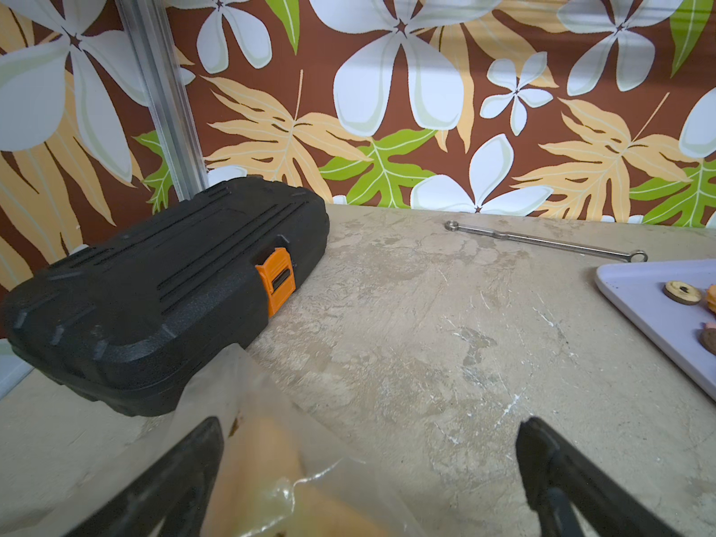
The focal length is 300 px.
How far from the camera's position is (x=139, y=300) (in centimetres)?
20.1

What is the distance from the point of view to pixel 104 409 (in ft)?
0.71

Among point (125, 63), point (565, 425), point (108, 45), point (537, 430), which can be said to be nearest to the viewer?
point (537, 430)

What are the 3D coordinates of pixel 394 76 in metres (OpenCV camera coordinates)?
(0.050, -0.247, 0.409)

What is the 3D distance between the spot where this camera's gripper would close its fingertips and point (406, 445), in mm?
122

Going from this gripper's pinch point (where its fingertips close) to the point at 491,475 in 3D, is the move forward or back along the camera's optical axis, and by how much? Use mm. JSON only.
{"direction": "forward", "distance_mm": 89}

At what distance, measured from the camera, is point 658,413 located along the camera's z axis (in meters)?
0.21

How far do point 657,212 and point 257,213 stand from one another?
627 mm

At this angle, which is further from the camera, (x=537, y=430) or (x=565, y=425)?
(x=565, y=425)

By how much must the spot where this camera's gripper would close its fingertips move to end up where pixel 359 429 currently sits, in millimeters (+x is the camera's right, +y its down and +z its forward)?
(-3, 53, 111)

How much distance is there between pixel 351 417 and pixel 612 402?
0.20 m

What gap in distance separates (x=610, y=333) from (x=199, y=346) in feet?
1.15

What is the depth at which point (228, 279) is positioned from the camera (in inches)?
8.78

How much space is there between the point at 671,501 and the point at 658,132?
471 mm

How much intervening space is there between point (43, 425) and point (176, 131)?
0.38 m

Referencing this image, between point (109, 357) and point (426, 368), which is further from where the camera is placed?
point (426, 368)

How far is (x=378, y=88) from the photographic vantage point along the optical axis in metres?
0.42

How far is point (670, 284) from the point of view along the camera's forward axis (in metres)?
0.31

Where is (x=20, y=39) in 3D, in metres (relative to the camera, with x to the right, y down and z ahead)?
(-0.291, -0.186, 0.273)

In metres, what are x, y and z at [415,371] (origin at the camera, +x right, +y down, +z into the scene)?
(0.047, 0.078, 0.242)

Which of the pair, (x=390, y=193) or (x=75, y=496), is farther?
(x=390, y=193)

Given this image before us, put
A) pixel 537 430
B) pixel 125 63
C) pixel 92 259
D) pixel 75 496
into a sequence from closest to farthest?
pixel 537 430, pixel 75 496, pixel 92 259, pixel 125 63

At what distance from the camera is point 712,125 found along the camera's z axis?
1.320ft

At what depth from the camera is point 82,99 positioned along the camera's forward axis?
1.083 ft

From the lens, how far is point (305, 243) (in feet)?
0.99

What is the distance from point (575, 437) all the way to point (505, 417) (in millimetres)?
47

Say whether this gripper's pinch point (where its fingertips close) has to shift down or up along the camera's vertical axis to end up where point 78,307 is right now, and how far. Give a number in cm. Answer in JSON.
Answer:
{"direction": "up", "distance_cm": 2.7}
